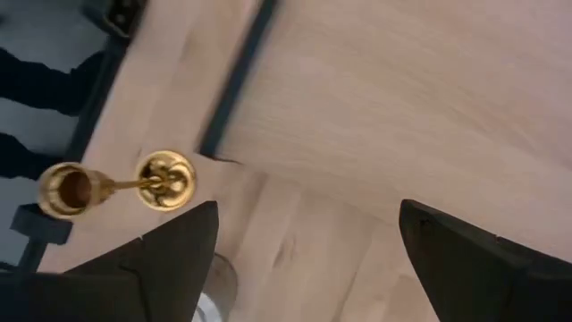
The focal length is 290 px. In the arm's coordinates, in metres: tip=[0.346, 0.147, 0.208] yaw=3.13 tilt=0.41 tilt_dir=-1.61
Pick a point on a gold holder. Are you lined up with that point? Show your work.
Gold holder: pixel (76, 187)
Spot straight below the gripper: (290, 189)
Gap right in the image ~ -0.134 m
Gap up in the image ~ 0.006 m
Image right, in the arm's axes = (cos(yaw), sin(yaw)) = (cos(3.13), sin(3.13)) = (-1.000, 0.012)
Image up, in the arm's axes = (-sin(yaw), cos(yaw)) = (-0.012, -1.000)
Move = gap right * image right + gap up * image up = -0.134 * (-1.000, 0.012) + 0.006 * (-0.012, -1.000) = (0.134, -0.008) m
Goal = tip + move = (0.346, 0.147) + (0.134, -0.008) = (0.480, 0.139) m
Distance to move = sqrt(0.134**2 + (-0.008)**2) = 0.134 m
Lined up (within 0.02 m)? 0.134 >= 0.02, so no
